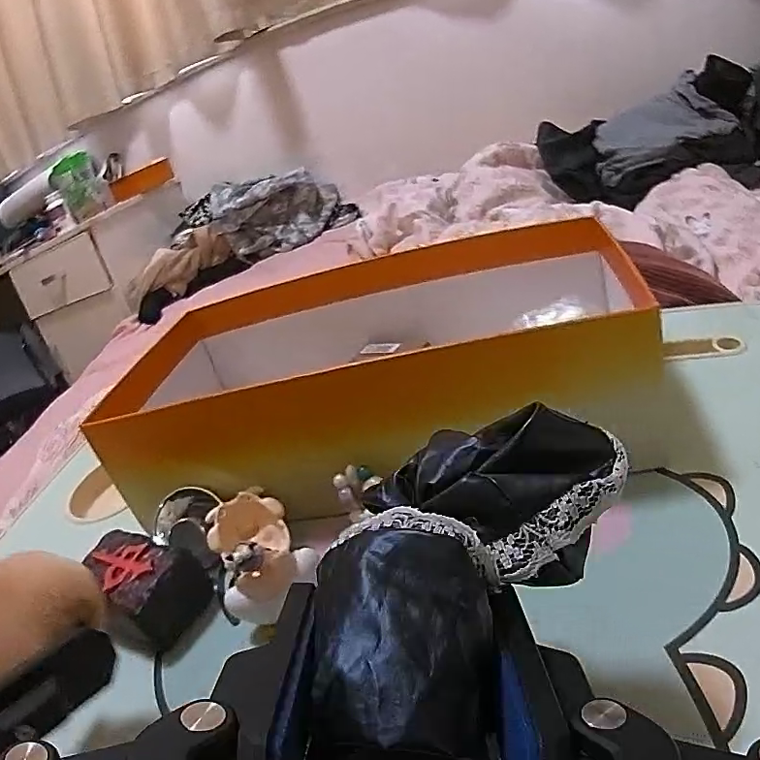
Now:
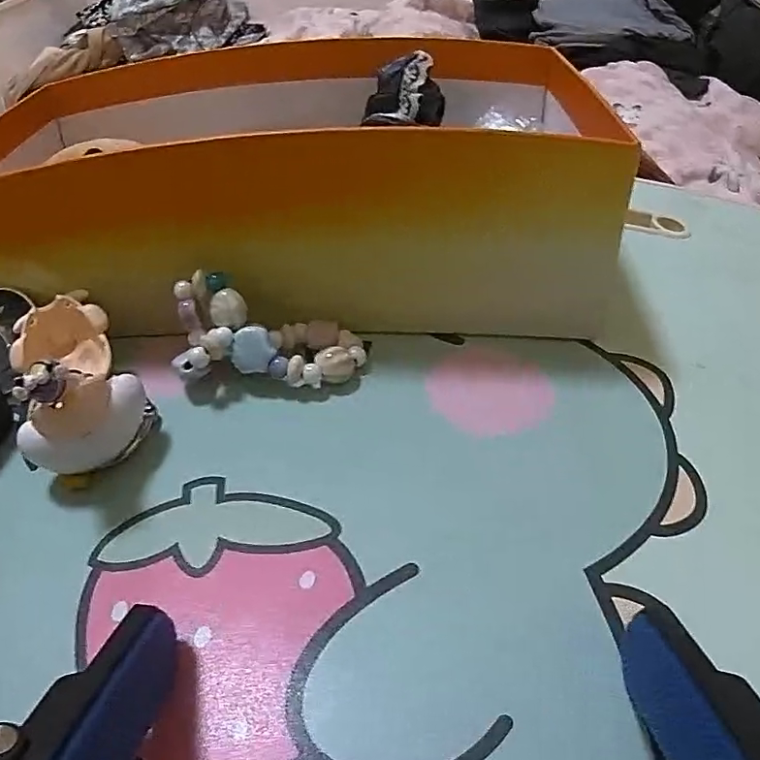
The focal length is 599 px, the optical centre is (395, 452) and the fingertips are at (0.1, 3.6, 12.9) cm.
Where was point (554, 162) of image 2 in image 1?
[598, 338]
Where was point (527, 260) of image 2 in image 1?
[596, 418]
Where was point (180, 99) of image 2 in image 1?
[306, 314]
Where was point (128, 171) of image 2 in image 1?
[285, 394]
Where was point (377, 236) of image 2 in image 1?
[479, 422]
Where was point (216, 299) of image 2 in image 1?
[367, 486]
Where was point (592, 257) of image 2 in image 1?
[647, 403]
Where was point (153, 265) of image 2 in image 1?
[308, 461]
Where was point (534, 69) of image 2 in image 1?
[587, 238]
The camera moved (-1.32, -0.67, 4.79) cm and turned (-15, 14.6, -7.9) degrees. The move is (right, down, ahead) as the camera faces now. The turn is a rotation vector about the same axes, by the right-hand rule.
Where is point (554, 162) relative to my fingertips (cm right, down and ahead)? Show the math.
In image 1: (598, 338)
Lens distortion: noticeable, but triangulation still works here
With the camera's turn undone = (598, 338) rotated by (15, -14.6, 7.9) degrees = (472, 195)
Parallax in x = 472 - 554 = -82 px
Pixels from centre = 472 - 395 = 77 px
Depth = (focal length * move right - pixels from centre * move ahead) / parallax = (599 * (-1.32) - 77 * 4.79) / (-82) = (-790.68 - 368.83) / (-82) = -1159.51 / (-82) = 14.1 cm
Right of the camera ≈ 4.2 cm
Down from the camera ≈ -7.7 cm
From the fingertips = (right, down, depth) - fingertips = (4.2, -7.7, 14.1) - (0.1, 3.6, 12.9) = (4.1, -11.3, 1.2) cm
Between the fingers? no
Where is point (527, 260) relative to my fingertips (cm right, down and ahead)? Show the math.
In image 1: (596, 418)
Lens distortion: small
With the camera's turn undone = (596, 418) rotated by (15, -14.6, 7.9) degrees = (455, 278)
Parallax in x = 455 - 527 = -72 px
Pixels from centre = 455 - 395 = 60 px
Depth = (focal length * move right - pixels from centre * move ahead) / parallax = (599 * (-1.32) - 60 * 4.79) / (-72) = (-790.68 - 287.4) / (-72) = -1078.08 / (-72) = 15.0 cm
Right of the camera ≈ 3.5 cm
Down from the camera ≈ -5.1 cm
From the fingertips = (right, down, depth) - fingertips = (3.5, -5.1, 15.0) - (0.1, 3.6, 12.9) = (3.4, -8.7, 2.1) cm
Between the fingers? no
